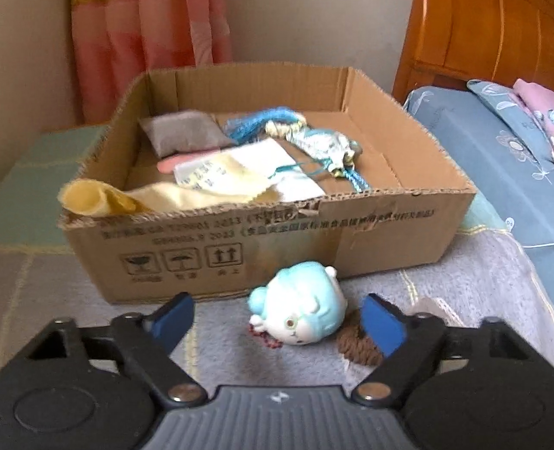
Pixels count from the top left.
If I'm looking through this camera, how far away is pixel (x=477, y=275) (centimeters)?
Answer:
22.2
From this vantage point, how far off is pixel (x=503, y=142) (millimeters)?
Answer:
686
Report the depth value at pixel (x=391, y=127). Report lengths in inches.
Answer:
11.1
